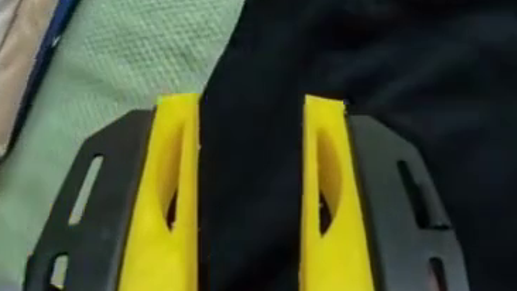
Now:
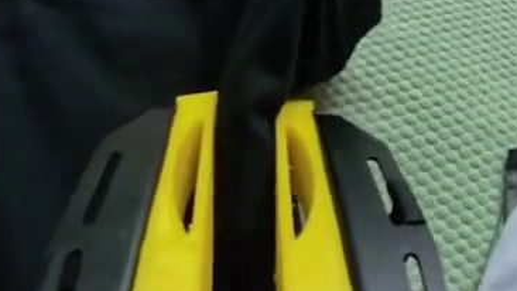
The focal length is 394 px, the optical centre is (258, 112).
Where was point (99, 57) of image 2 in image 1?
[416, 41]
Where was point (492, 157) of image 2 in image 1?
out of view
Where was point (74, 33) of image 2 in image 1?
[387, 20]
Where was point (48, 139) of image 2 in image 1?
[386, 108]
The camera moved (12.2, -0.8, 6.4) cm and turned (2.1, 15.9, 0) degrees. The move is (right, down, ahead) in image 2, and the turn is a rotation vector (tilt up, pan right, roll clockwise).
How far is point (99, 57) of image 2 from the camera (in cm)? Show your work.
Match in image 1: (416, 41)
Lens distortion: too large to triangulate
Depth ≈ 20.9 cm
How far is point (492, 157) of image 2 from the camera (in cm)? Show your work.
Match in image 1: out of view, so can't triangulate
Depth ≈ 18.5 cm
